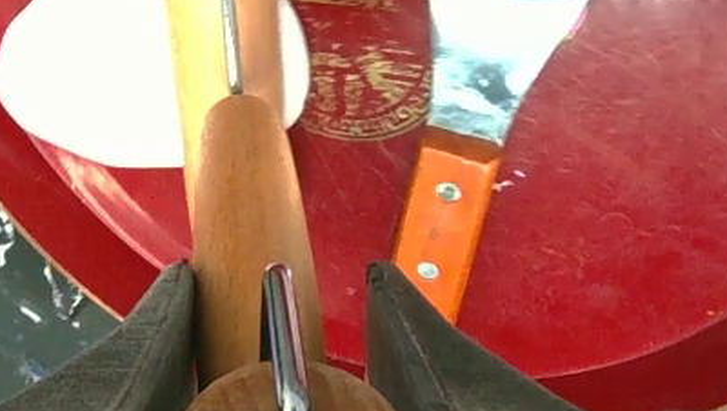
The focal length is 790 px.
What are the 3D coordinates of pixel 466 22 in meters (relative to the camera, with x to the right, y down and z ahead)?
(0.027, -0.049, 0.211)

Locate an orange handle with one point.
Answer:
(448, 224)

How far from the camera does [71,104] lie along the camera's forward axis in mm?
261

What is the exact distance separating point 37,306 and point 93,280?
99 millimetres

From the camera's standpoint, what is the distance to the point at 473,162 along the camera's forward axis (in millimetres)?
225

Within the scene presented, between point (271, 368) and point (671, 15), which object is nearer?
point (271, 368)

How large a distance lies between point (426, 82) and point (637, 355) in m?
0.114

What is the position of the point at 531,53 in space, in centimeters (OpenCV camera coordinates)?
(4.4, -4.0, 21.0)

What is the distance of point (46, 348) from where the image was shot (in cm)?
40.0

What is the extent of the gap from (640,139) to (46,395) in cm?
17.6

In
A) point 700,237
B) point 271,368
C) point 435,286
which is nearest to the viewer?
point 271,368

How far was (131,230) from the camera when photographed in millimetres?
306

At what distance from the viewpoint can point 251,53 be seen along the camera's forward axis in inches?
8.00

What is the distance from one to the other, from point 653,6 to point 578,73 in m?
0.025

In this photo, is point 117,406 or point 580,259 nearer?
point 117,406

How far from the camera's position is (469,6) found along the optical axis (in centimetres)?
20.8

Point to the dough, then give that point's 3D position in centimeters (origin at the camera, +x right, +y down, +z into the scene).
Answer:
(77, 66), at (-9.4, -4.6, 25.1)

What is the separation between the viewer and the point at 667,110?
209 mm

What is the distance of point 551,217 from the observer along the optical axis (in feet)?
0.791
